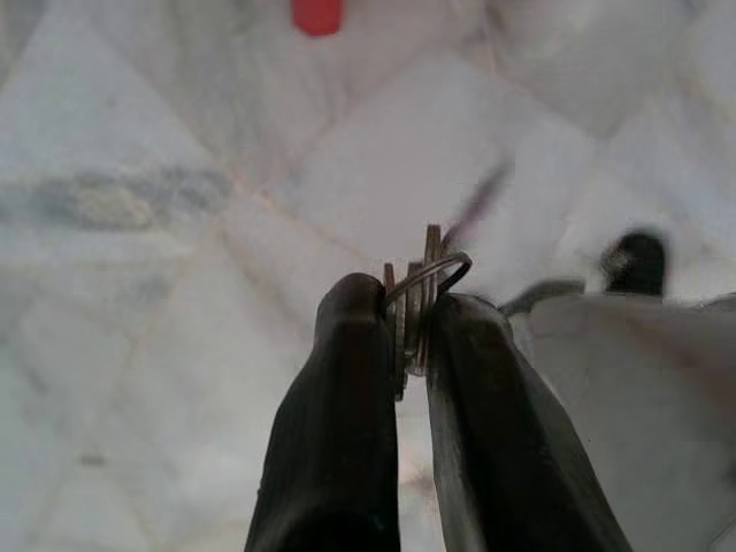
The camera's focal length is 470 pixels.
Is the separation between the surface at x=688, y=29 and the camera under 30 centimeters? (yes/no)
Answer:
No.
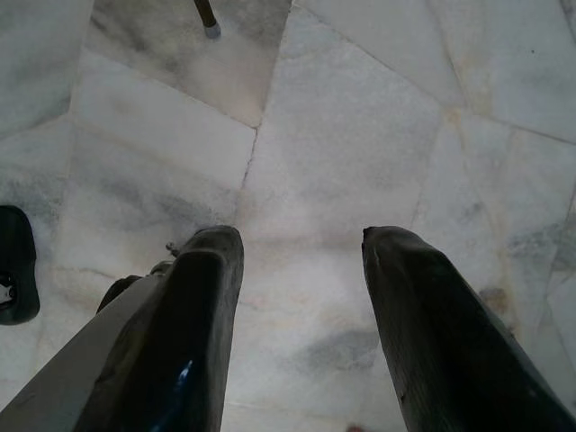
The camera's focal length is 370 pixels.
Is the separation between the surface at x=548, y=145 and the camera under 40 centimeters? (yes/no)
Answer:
No.
